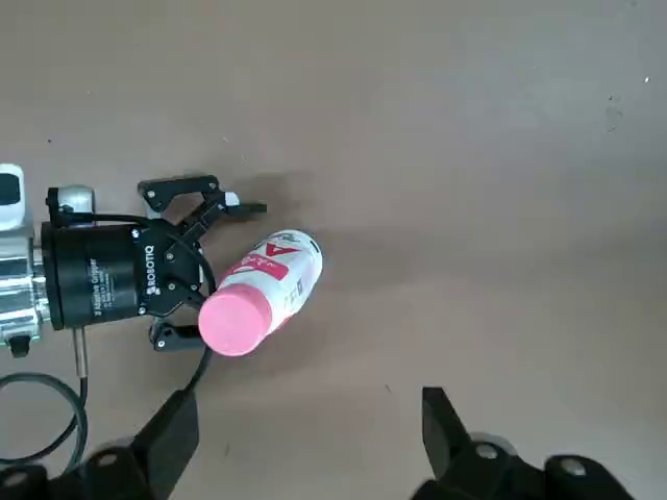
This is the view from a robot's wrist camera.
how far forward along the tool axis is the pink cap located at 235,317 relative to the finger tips 66 millimetres.
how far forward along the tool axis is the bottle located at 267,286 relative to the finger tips 91 millimetres.
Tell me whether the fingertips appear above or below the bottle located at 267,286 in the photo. In the photo, the fingertips are below the bottle located at 267,286.
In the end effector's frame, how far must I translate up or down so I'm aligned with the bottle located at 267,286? Move the gripper 23 millimetres up.
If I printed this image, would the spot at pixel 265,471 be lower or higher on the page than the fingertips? The spot at pixel 265,471 is lower in the image.
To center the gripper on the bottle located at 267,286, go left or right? Should be left.
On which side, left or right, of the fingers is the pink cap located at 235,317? Easy: left.
